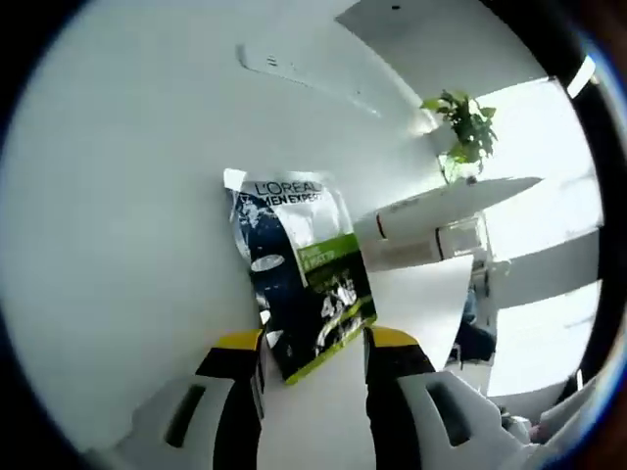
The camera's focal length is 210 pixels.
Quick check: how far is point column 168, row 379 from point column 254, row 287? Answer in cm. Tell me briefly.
Approximately 8.6 centimetres.
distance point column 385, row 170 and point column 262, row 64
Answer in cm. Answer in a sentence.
I'd say 23.4 centimetres.
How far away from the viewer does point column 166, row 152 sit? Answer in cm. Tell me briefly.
Estimated at 10.2 centimetres.
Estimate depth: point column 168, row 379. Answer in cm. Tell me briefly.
Roughly 7.4 centimetres from the viewpoint.
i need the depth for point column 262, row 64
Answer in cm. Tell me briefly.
17.3 centimetres, roughly.
